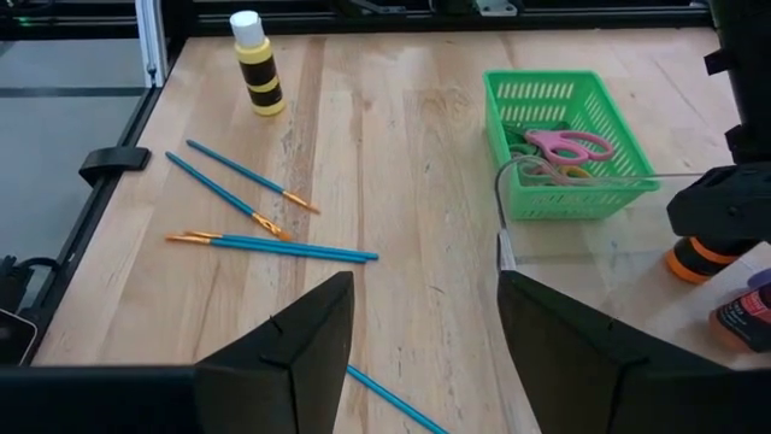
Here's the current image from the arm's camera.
how much do i slide the jaws over and up or down so they're lined up on the yellow bottle at pixel column 259, row 66
A) 13.6 cm to the left and 6.1 cm down
B) 13.6 cm to the right and 6.1 cm up
C) 13.6 cm to the right and 6.1 cm down
D) 13.6 cm to the left and 6.1 cm up
D
how much further does the gripper need to advance to be level with the yellow bottle at pixel column 259, row 66
A) 31.1 cm
B) 14.5 cm
C) 142.1 cm
D) 66.4 cm
A
